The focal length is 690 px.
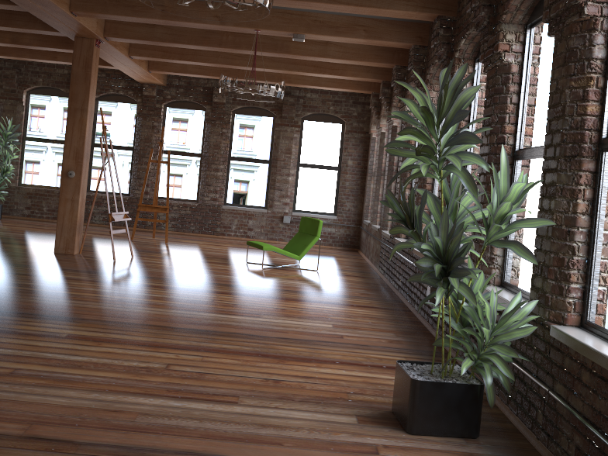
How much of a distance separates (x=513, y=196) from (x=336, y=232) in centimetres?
1107

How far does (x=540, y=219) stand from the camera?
3668 mm

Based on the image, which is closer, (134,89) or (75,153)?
(75,153)

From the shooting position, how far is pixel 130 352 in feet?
16.4

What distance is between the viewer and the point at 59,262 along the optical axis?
8942mm

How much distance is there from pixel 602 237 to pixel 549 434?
110 centimetres

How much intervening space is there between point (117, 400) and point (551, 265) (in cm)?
258

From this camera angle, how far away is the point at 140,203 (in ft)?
41.1

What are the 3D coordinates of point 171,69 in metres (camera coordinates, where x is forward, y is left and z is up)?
(12.48, 2.45, 2.92)

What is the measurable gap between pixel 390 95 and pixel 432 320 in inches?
207

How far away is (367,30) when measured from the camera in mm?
8149

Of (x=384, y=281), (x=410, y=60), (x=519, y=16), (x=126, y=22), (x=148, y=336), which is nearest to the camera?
(x=519, y=16)

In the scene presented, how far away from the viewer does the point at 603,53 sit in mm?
3727

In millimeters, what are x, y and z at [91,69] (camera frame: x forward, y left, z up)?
(9582, 3004, 2244)

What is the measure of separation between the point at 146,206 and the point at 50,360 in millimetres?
8095

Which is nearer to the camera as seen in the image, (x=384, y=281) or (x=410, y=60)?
(x=410, y=60)

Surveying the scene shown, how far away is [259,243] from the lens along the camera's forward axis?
10.5m

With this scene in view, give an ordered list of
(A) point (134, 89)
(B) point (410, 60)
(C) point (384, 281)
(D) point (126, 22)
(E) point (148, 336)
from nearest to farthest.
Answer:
(E) point (148, 336), (B) point (410, 60), (D) point (126, 22), (C) point (384, 281), (A) point (134, 89)

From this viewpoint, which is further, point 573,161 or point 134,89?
point 134,89

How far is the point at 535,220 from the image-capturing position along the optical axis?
3.68 metres

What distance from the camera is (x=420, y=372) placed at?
4.14 m

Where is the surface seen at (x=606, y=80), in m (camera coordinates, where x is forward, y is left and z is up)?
(3.72, -1.65, 0.81)

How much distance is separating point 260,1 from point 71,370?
2596 mm
